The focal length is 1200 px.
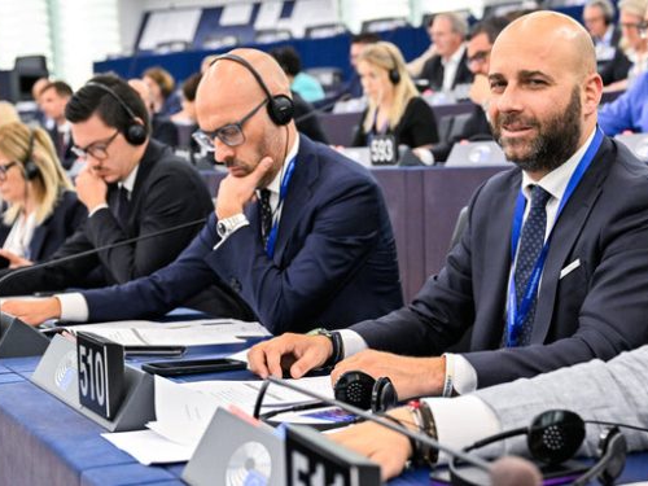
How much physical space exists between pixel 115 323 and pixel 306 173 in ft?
1.81

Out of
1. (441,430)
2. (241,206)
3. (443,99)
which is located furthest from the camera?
(443,99)

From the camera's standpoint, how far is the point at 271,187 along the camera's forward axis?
2664 millimetres

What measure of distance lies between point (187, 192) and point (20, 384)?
1.39m

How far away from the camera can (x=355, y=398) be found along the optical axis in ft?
4.89

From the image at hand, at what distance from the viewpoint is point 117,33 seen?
17.6m

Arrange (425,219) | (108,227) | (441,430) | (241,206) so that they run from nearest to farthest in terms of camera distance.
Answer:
(441,430) → (241,206) → (108,227) → (425,219)

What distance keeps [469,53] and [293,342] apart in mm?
4999

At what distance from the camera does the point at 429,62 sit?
8955mm

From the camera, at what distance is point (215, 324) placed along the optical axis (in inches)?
101

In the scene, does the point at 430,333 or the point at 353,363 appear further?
the point at 430,333

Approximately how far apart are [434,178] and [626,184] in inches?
108

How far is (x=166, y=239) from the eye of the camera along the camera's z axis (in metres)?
3.21

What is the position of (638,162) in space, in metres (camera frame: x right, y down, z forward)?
(0.51, -0.13, 1.93)

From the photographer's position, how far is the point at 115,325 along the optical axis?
2648 millimetres

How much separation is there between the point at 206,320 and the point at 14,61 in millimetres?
13687

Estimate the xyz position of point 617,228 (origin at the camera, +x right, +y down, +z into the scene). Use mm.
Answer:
(450, -22, 1817)

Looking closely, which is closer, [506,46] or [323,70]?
[506,46]

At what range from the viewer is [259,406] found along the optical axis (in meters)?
1.39

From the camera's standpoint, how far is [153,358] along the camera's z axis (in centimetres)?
212

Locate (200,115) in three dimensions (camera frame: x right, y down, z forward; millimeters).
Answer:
(-267, -275, 2609)

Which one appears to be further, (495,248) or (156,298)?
(156,298)

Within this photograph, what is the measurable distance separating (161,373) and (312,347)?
9.8 inches
